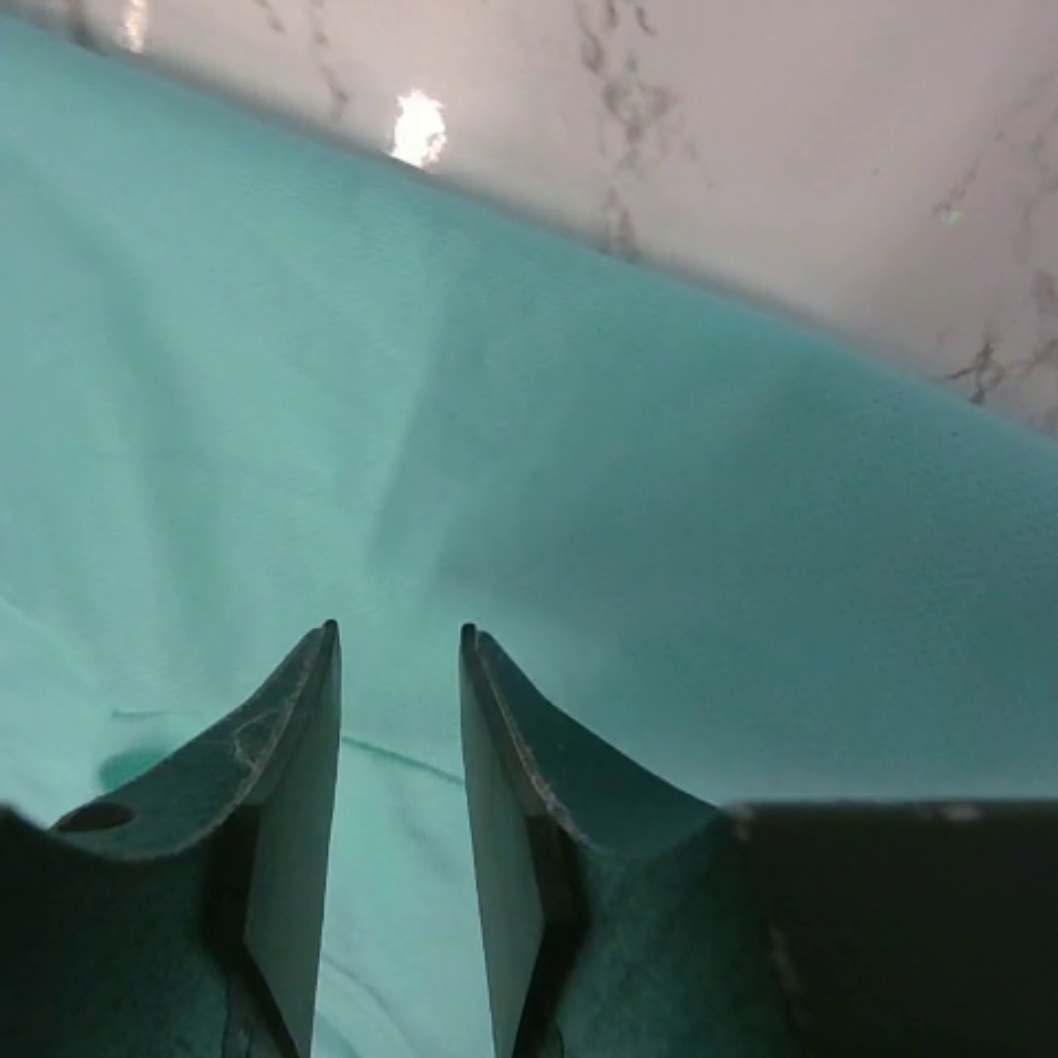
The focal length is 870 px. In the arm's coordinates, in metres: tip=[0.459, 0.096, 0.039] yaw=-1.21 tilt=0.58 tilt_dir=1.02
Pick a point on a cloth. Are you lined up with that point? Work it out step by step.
Cloth: at (38, 331)
Going straight down, the gripper lands at: (442, 592)
Offset right in the image: about -0.091 m
Offset up in the image: about 0.045 m
Image right, in the arm's axes = (cos(yaw), sin(yaw)) = (cos(-1.21), sin(-1.21)) = (0.353, -0.936)
Image up, in the arm's axes = (-sin(yaw), cos(yaw)) = (0.936, 0.353)
Move = offset right * image right + offset up * image up = -0.091 * (0.353, -0.936) + 0.045 * (0.936, 0.353) = (0.010, 0.101) m
Target = tip + move = (0.459, 0.096) + (0.010, 0.101) = (0.469, 0.197) m
Distance to move = sqrt(0.010^2 + 0.101^2) = 0.101 m
Lined up (within 0.02 m)? 0.101 >= 0.02, so no
